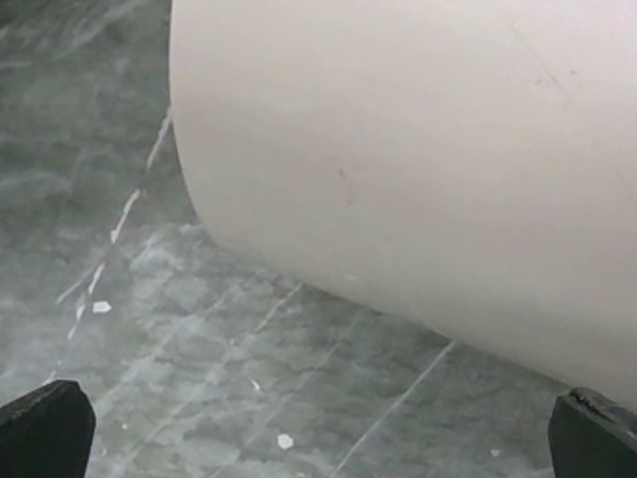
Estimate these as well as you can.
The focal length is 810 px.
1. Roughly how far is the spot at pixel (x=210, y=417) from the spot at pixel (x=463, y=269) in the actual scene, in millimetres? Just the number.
195
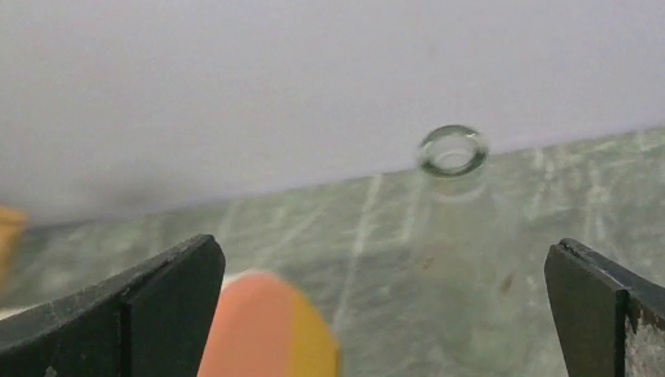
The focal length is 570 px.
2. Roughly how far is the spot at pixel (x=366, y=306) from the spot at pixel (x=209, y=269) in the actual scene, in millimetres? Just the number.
357
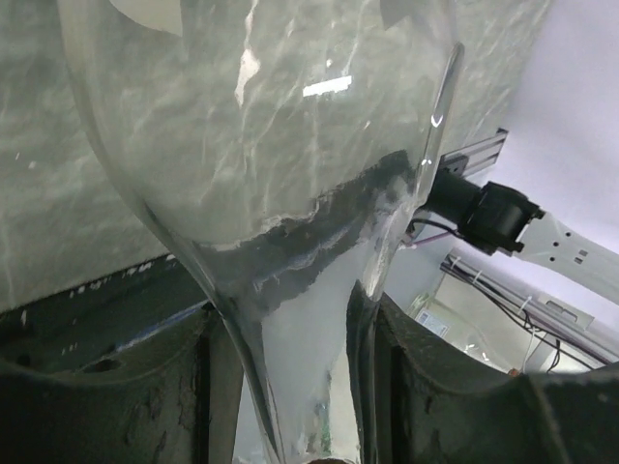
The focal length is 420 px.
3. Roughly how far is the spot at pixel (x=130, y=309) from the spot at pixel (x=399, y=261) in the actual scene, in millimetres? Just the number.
470
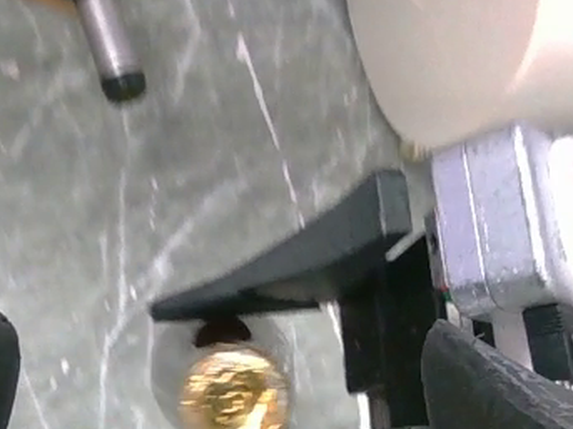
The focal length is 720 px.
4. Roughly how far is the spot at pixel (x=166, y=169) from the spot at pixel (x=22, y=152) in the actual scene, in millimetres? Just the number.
103
